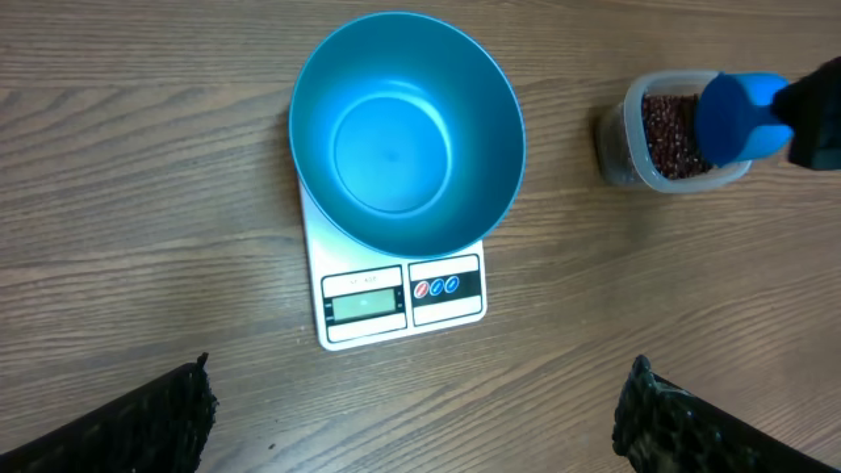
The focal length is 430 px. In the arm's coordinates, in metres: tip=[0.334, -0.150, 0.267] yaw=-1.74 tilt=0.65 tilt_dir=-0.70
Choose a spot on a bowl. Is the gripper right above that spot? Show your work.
Bowl: pixel (393, 145)
Spot straight below the gripper: (300, 307)
Gap right in the picture ≈ 0.065 m
Gap up in the picture ≈ 0.131 m
Picture right, in the arm's axes = (cos(yaw), sin(yaw)) = (cos(-1.74), sin(-1.74)) = (-0.168, -0.986)
Picture up, in the arm's axes = (-sin(yaw), cos(yaw)) = (0.986, -0.168)
Move = gap right · picture right + gap up · picture up = 0.065 · (-0.168, -0.986) + 0.131 · (0.986, -0.168) = (0.118, -0.086) m
Target = tip + move = (0.334, -0.150) + (0.118, -0.086) = (0.452, -0.236) m
Length of the move = √(0.118² + (-0.086)²) = 0.146 m
Lined up (within 0.02 m)? 0.146 ≥ 0.02, so no
